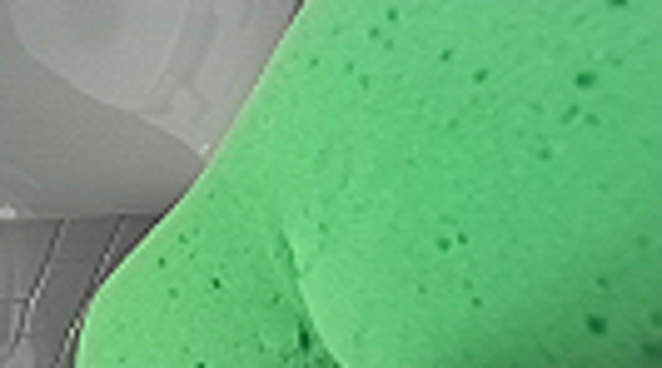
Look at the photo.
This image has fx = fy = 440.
how far behind pixel (32, 256), depth-wise, is pixel (22, 365)? A rough figure will do.
Around 10 centimetres, I think.
how far between pixel (22, 365) and pixel (52, 266)
A rough figure will do.
approx 22 centimetres
Estimate the distance between the camera and pixel (52, 266). A rough figure will do.
Pixel (52, 266) sits about 59 centimetres away.
